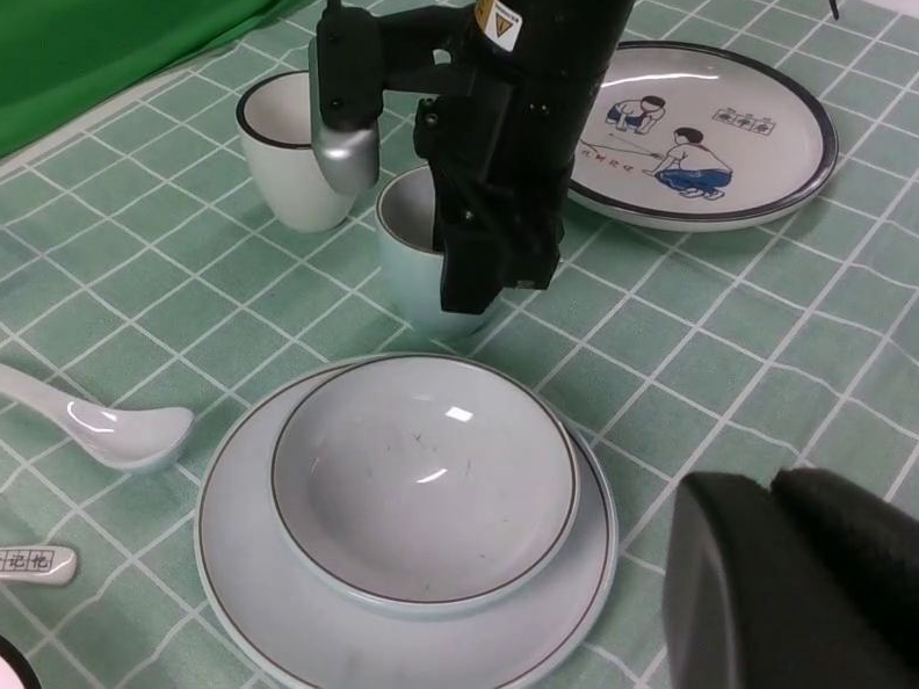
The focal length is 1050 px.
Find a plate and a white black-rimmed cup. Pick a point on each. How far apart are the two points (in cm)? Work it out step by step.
Plate: pixel (253, 595), depth ≈ 44.0 cm
White black-rimmed cup: pixel (289, 156), depth ≈ 55.7 cm
Gap in the image plane ≈ 19.9 cm
Depth gap = 55.7 - 44.0 = 11.7 cm
Straight-line distance = √(gap in the image plane² + depth gap²) = √(19.9² + 11.7²) = 23.1 cm
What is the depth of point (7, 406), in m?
0.534
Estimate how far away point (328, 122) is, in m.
0.441
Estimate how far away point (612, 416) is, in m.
0.517
